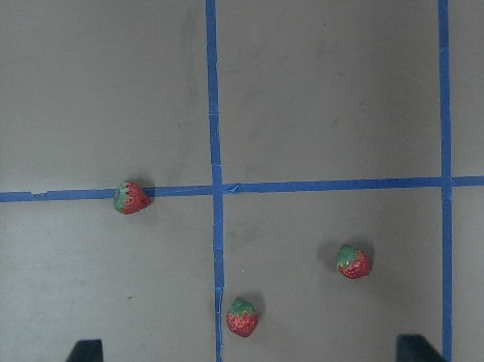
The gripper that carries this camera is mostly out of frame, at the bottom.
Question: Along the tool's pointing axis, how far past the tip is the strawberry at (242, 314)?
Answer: Roughly 12.0 inches ahead of the tips.

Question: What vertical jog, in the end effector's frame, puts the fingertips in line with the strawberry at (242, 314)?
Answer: The gripper should go 4.4 inches down.

